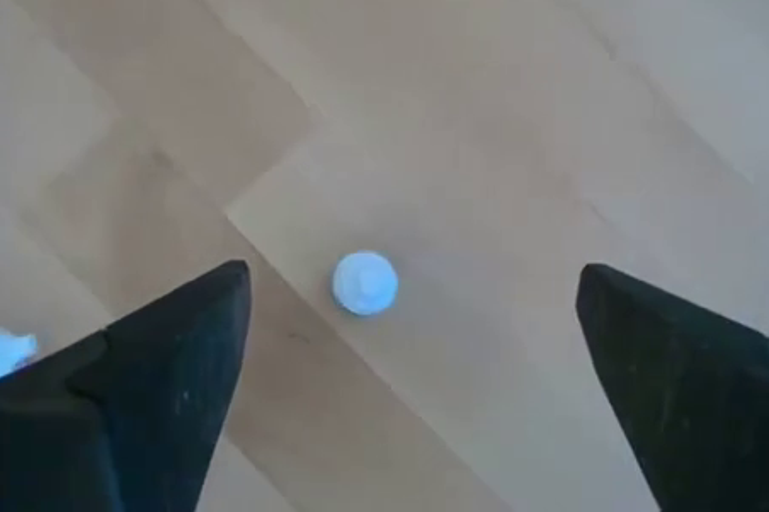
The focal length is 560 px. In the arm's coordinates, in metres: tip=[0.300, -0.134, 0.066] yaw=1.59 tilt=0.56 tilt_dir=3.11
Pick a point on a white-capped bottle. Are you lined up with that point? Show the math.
White-capped bottle: pixel (364, 283)
Spot straight below the gripper: (388, 306)
Gap right in the picture ≈ -0.009 m
Gap up in the picture ≈ 0.006 m
Picture right, in the arm's axes = (cos(yaw), sin(yaw)) = (cos(1.59), sin(1.59)) = (-0.019, 1.000)
Picture up, in the arm's axes = (-sin(yaw), cos(yaw)) = (-1.000, -0.019)
Move = gap right × picture right + gap up × picture up = -0.009 × (-0.019, 1.000) + 0.006 × (-1.000, -0.019) = (-0.006, -0.009) m
New position = tip + move = (0.300, -0.134) + (-0.006, -0.009) = (0.294, -0.143) m
Length of the move = √((-0.006)² + (-0.009)²) = 0.011 m
Lined up (within 0.02 m)? 0.011 < 0.02, so yes
